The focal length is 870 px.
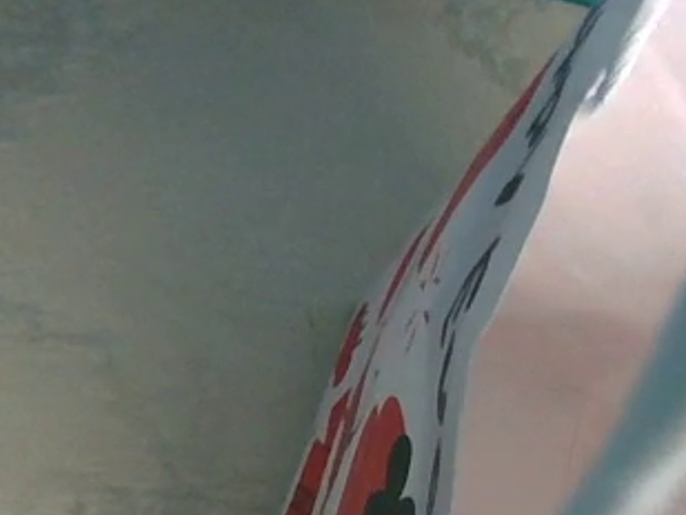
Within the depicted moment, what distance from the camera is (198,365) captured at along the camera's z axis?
351 mm

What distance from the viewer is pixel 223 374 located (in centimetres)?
35.2

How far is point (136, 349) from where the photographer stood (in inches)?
13.66

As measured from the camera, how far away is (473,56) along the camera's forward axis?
437 mm

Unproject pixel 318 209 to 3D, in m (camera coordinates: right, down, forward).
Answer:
(-0.011, -0.021, 0.387)

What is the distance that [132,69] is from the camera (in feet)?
1.28

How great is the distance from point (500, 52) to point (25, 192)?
0.24 m

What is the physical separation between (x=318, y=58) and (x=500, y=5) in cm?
10.8

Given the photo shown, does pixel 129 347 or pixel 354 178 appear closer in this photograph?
pixel 129 347

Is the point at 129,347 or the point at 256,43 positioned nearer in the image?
the point at 129,347

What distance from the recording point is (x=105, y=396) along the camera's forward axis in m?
0.34

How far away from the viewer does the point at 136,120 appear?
1.251 feet

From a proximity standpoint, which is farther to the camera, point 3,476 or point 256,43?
point 256,43

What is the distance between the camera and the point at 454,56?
0.43m

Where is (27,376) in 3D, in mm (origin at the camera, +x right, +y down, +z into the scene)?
(-120, 45, 334)

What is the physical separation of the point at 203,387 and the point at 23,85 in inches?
5.94

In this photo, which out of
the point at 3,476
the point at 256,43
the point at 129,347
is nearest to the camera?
the point at 3,476

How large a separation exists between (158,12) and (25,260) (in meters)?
0.13

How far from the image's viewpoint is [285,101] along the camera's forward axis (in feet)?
1.32

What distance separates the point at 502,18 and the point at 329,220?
15.3 centimetres

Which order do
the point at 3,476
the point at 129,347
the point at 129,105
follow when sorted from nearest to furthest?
1. the point at 3,476
2. the point at 129,347
3. the point at 129,105

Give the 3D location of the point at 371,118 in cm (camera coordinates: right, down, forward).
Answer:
(1.4, -6.5, 41.1)

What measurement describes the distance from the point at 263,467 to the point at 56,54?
199 millimetres
